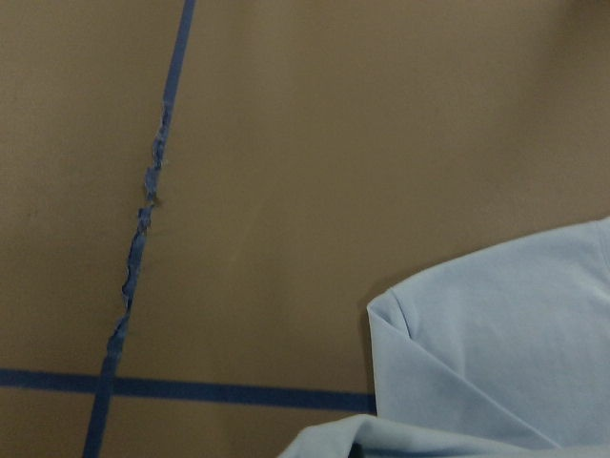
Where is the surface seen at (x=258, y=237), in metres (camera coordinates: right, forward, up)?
(-0.031, 0.296, -0.004)

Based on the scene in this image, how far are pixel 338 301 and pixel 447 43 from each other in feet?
0.764

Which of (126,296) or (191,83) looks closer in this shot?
(126,296)

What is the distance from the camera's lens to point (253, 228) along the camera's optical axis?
0.299 meters

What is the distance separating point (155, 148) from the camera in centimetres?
32.7

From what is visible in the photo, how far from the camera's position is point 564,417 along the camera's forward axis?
24.7cm

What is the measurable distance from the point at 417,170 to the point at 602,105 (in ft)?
0.508

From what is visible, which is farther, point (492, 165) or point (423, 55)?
point (423, 55)

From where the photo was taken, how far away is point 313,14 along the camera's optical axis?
375 mm

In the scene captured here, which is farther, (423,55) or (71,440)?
(423,55)

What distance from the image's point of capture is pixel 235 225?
0.300 m

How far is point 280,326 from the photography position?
0.272 metres

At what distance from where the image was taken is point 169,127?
334mm

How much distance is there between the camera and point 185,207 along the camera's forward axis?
0.306 meters

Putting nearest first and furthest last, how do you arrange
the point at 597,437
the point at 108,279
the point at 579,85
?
the point at 597,437, the point at 108,279, the point at 579,85

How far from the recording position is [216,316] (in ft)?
0.903

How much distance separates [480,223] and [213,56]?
0.244 meters

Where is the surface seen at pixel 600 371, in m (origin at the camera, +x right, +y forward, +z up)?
(0.172, 0.257, -0.082)

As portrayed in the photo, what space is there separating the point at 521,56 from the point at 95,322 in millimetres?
369

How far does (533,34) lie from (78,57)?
373 millimetres

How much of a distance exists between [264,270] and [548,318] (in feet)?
0.581

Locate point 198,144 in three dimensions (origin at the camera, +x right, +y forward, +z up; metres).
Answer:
(-0.079, 0.327, 0.064)

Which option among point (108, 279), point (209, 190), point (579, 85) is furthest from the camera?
point (579, 85)
